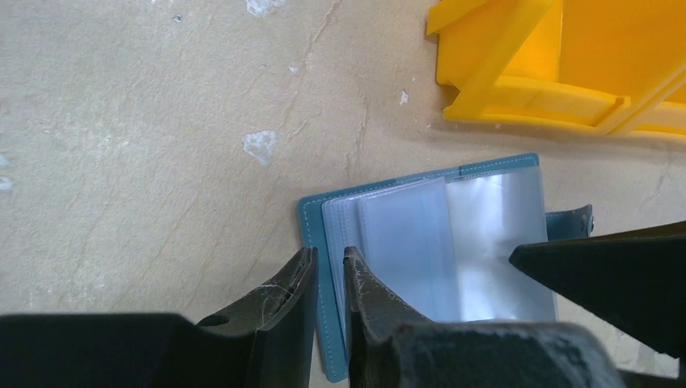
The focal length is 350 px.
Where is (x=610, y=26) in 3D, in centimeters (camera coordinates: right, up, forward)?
(15.8, 10.3, 20.7)

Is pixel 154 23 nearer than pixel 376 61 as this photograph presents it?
Yes

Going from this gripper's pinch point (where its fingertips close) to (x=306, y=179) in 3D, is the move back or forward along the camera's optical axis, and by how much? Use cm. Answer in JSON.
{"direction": "forward", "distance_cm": 3.1}

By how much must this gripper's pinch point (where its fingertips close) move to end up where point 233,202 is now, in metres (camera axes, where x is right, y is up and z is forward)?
(-0.047, 0.023, 0.019)

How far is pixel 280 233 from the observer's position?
17.6cm

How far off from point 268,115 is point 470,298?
0.16 metres

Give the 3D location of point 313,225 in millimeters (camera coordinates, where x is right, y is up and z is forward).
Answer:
(-18, -15, 178)

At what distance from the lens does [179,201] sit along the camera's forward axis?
0.519 ft

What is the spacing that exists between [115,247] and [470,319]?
19.5cm

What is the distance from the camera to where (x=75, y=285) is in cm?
14.5

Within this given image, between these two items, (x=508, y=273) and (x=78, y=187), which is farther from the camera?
(x=508, y=273)

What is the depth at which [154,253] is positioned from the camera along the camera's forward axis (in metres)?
0.16

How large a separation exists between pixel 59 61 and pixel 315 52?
0.353 feet

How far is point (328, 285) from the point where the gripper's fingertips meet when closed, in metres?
0.04

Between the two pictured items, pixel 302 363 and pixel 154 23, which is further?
pixel 154 23

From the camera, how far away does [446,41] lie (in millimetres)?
191

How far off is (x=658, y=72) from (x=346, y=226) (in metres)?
0.19

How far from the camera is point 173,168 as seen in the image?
15.6 centimetres

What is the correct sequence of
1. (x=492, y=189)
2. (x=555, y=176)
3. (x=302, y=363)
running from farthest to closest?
(x=555, y=176) > (x=492, y=189) > (x=302, y=363)

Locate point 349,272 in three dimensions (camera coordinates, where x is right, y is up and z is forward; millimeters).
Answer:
(0, -23, 108)

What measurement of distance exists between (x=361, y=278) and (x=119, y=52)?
0.14 meters

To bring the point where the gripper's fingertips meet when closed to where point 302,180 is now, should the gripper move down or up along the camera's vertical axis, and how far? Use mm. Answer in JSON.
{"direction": "up", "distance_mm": 34}

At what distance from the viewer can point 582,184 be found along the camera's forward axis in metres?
0.26

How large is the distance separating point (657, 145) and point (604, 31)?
0.464 ft

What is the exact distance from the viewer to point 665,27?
183mm

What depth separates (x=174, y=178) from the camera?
156 mm

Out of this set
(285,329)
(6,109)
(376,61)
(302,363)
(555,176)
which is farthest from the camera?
(555,176)
